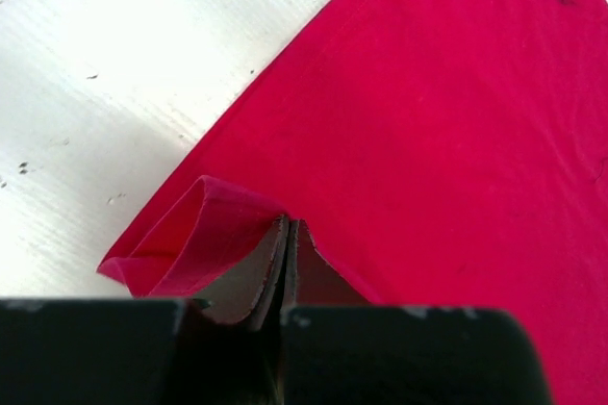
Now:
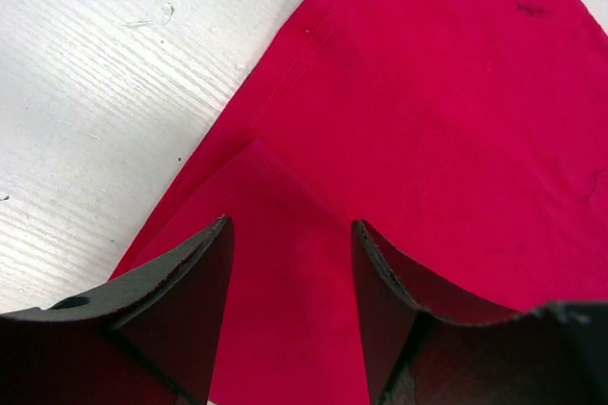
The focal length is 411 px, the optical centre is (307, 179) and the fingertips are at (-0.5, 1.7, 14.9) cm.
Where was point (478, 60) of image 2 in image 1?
[516, 36]
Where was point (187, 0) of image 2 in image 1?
out of view
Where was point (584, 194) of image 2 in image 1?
[592, 176]
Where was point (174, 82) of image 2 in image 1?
out of view
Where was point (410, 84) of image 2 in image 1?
[458, 46]
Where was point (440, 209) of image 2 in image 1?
[470, 165]
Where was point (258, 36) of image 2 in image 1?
out of view
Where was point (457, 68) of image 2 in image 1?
[498, 39]
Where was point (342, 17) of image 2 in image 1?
out of view
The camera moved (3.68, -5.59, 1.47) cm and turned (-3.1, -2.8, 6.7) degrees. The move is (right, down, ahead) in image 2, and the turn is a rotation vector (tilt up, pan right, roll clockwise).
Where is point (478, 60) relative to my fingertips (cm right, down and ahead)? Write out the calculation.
Match in image 1: (516, 36)
Lens distortion: small
With the camera's turn undone = (516, 36) rotated by (3.1, 2.8, -6.7) degrees = (526, -20)
Parallax in y = -20 - 60 = -80 px
Pixels from centre = -20 - 179 = -199 px
Depth = (focal length · move down - pixels from centre · move ahead) / parallax = (411 · (-5.59) - (-199) · 1.47) / (-80) = (-2297.49 - (-292.53)) / (-80) = -2004.96 / (-80) = 25.1 cm
Right of the camera ≈ 10.6 cm
Down from the camera ≈ -7.3 cm
From the fingertips = (right, down, depth) - fingertips = (10.6, -7.3, 25.1) - (-0.5, 1.7, 14.9) = (11.1, -9.0, 10.2) cm
Would closing now pinch that exact spot? no
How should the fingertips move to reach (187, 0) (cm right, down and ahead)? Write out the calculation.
Match in image 1: out of view, so can't triangulate
Depth by eye ≈ 19.0 cm
Right of the camera = (x - centre x) · depth / focal length = (187 - 307) · 19.0 / 411 = -5.5 cm
Down from the camera = (y - centre y) · depth / focal length = (0 - 179) · 19.0 / 411 = -8.3 cm
From the fingertips = (right, down, depth) - fingertips = (-5.5, -8.3, 19.0) - (-0.5, 1.7, 14.9) = (-5.0, -10.0, 4.1) cm
Would closing now pinch that exact spot? no
